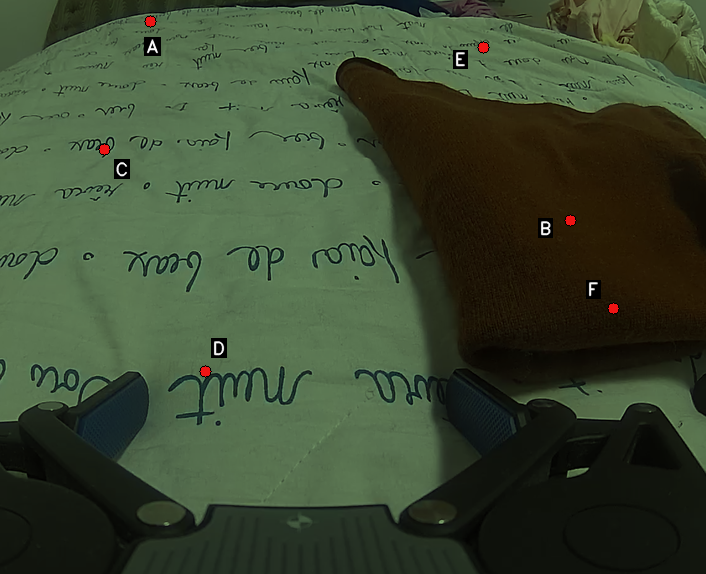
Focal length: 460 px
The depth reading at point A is 596 mm.
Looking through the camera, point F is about 144 mm away.
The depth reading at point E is 568 mm.
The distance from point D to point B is 155 mm.
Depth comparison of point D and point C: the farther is point C.
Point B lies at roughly 180 mm from the camera.
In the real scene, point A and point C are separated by 486 mm, point to point.
